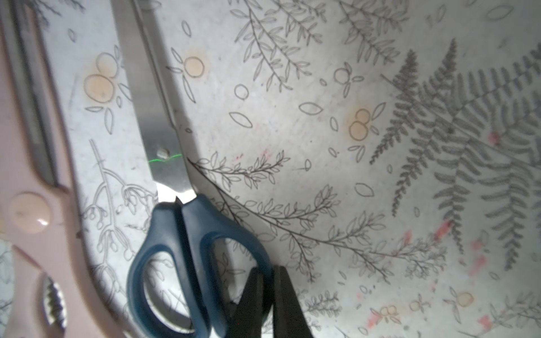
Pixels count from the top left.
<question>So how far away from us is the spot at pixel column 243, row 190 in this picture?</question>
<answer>Around 90mm.</answer>
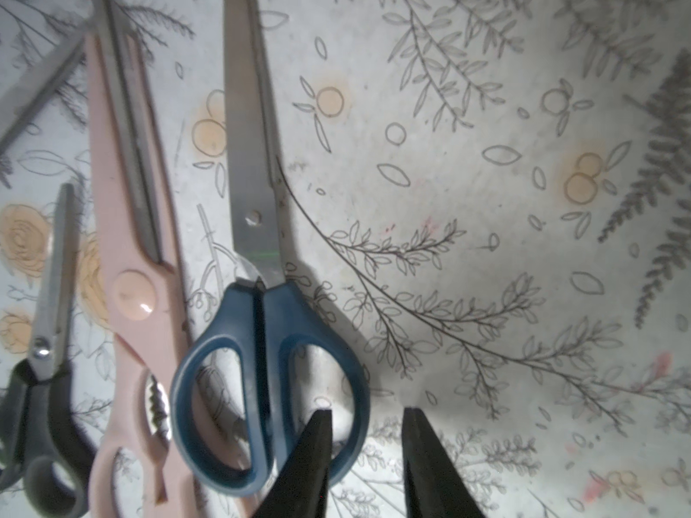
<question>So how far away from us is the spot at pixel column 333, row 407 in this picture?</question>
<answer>Around 108mm.</answer>
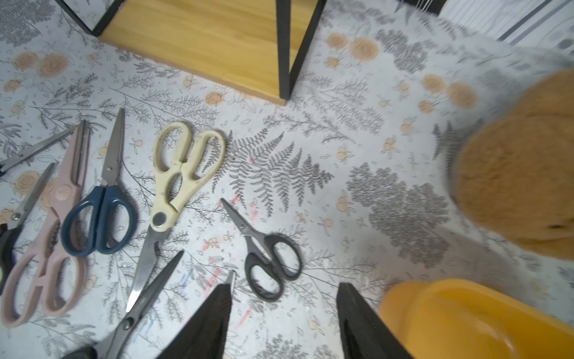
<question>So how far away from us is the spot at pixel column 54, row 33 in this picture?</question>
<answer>Around 295mm.</answer>
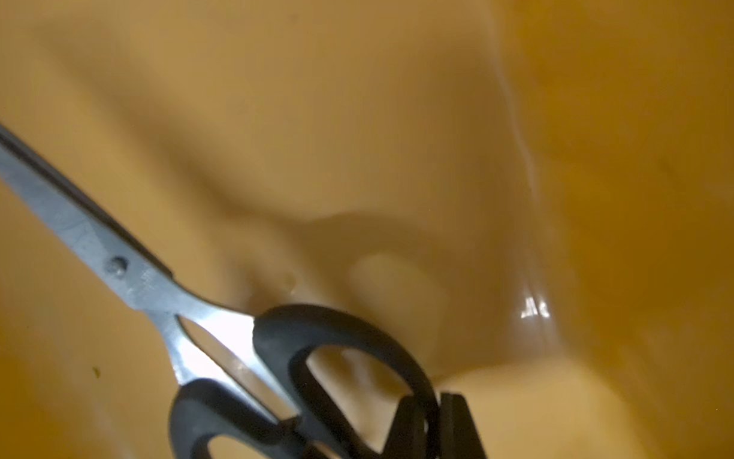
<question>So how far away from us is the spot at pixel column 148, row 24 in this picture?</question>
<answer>Around 91mm.</answer>
